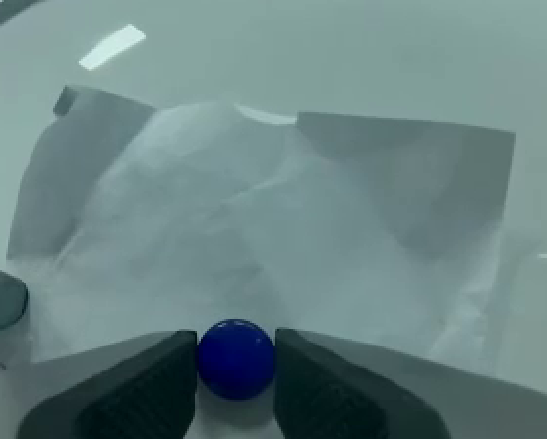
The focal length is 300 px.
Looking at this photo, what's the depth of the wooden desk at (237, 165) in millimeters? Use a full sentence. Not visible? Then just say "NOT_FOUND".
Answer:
NOT_FOUND
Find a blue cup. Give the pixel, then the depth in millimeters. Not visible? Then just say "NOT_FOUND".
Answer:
NOT_FOUND
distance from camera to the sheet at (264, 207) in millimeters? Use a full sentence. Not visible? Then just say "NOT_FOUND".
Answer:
Relative to the camera, the sheet at (264, 207) sits at a depth of 115mm.
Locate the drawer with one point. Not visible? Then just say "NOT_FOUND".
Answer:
NOT_FOUND
